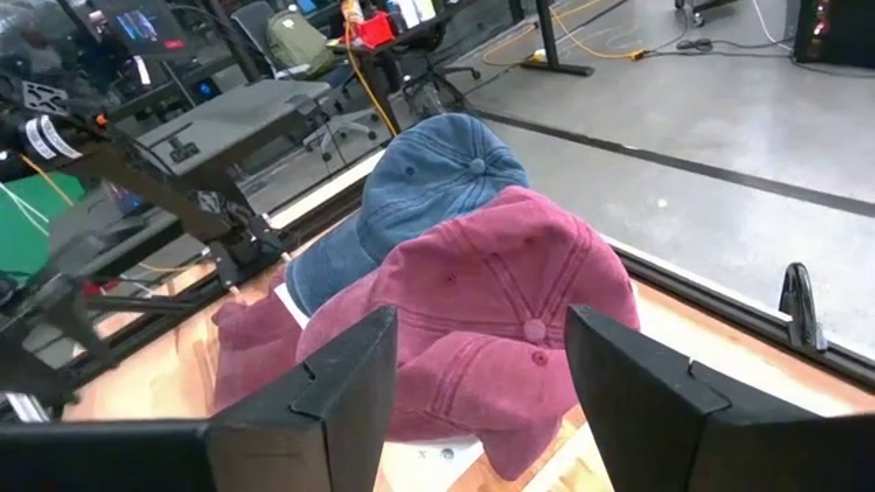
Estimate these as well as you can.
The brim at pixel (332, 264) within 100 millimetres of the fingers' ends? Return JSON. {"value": false}
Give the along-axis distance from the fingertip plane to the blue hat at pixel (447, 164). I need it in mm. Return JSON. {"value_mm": 338}
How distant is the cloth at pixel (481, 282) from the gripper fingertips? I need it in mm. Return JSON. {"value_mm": 213}
